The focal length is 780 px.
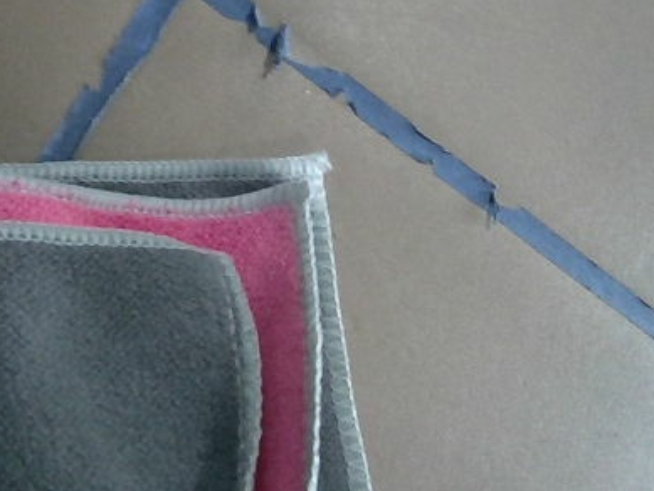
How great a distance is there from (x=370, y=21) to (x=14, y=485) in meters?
0.175

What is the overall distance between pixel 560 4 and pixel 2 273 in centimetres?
22.4

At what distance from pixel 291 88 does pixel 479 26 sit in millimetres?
80

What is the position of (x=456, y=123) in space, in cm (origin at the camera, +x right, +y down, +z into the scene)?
(4.3, -4.1, 26.9)

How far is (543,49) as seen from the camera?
29.1 cm

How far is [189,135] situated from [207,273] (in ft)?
0.158

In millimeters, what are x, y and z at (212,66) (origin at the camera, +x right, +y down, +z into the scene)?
(-34, -53, 227)

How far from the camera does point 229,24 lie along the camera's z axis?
0.231 meters

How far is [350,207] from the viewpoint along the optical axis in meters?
0.245

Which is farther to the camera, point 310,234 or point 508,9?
point 508,9

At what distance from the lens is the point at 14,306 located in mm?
173

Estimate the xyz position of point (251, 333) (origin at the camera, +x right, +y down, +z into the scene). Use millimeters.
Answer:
(-19, 22, 194)

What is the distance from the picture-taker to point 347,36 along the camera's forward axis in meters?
0.251

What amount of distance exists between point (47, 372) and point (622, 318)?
211 millimetres

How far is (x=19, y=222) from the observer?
18.1cm

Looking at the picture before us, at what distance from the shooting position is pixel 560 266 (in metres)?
0.284

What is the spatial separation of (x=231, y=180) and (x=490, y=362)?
0.110 meters

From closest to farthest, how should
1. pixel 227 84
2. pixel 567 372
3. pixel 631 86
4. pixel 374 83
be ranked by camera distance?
pixel 227 84 → pixel 374 83 → pixel 567 372 → pixel 631 86

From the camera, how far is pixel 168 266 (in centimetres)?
19.1

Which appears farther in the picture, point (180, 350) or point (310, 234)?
point (310, 234)

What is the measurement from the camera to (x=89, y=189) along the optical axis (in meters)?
0.199

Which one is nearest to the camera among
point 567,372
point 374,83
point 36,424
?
point 36,424

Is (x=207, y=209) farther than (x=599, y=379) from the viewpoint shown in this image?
No
